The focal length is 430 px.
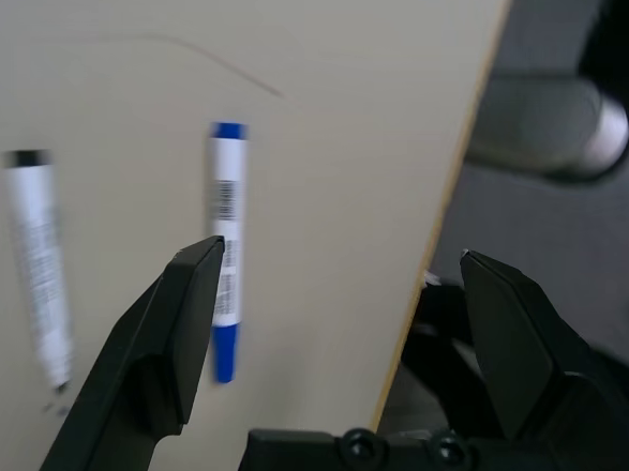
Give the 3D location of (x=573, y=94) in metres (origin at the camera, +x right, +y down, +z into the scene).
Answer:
(0.220, -0.120, 0.360)

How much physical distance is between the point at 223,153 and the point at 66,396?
15.1 cm

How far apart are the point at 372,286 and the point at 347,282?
0.015 m

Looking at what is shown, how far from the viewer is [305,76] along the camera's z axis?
21.5 centimetres

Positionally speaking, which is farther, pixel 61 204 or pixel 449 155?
pixel 449 155

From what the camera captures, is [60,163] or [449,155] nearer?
[60,163]

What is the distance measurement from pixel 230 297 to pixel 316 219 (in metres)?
0.061

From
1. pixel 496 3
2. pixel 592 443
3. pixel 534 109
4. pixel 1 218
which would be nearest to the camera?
pixel 592 443

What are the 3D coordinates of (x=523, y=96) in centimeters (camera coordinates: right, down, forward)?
(18.4, -12.3, 37.4)

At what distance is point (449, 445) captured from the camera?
0.204 feet

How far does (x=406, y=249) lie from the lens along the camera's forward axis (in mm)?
242

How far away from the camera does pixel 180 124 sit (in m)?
0.206

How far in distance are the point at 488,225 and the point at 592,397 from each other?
1.010 meters

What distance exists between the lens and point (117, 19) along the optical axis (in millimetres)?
193

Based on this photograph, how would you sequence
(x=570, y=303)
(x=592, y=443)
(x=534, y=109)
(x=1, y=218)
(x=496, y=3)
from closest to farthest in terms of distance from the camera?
1. (x=592, y=443)
2. (x=1, y=218)
3. (x=496, y=3)
4. (x=534, y=109)
5. (x=570, y=303)

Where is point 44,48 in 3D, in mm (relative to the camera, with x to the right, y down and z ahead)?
(-124, -86, 188)

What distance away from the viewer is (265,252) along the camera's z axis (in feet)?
0.737

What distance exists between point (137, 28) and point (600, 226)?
3.946ft

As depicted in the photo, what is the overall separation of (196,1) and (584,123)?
32.7 centimetres

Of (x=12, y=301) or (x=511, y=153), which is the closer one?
(x=12, y=301)

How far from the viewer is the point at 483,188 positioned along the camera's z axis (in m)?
0.998

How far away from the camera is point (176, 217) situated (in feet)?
0.696

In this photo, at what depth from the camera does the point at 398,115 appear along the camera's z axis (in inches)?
9.02
